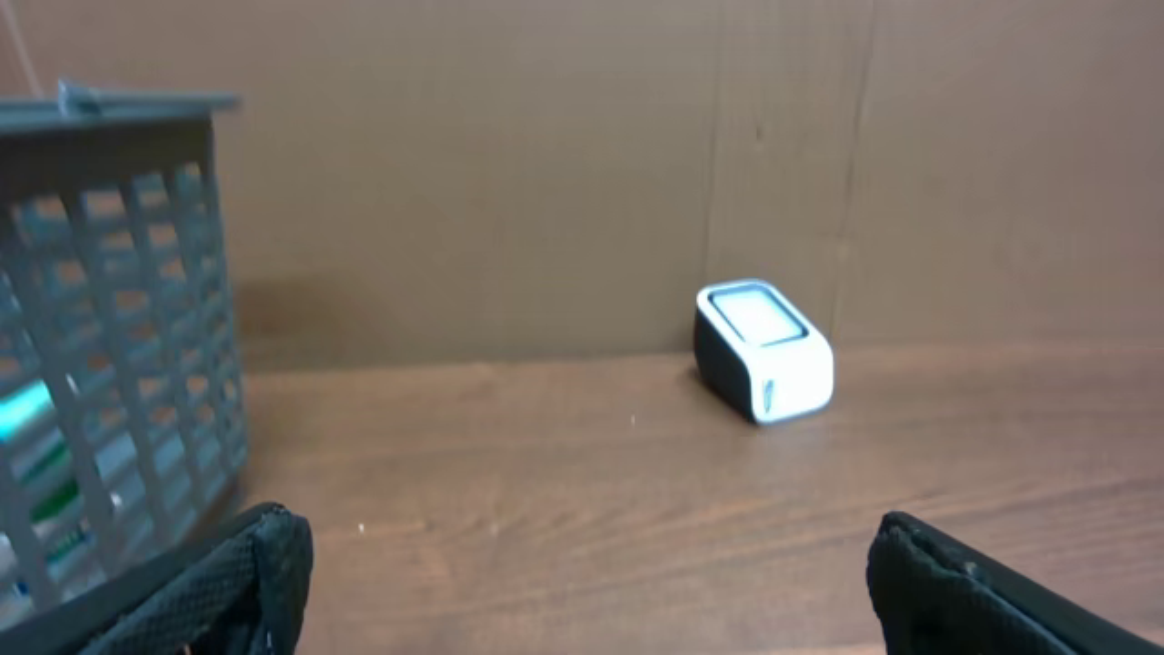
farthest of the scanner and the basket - The scanner
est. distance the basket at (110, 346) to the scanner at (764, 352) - 44.4 cm
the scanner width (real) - 11.9 cm
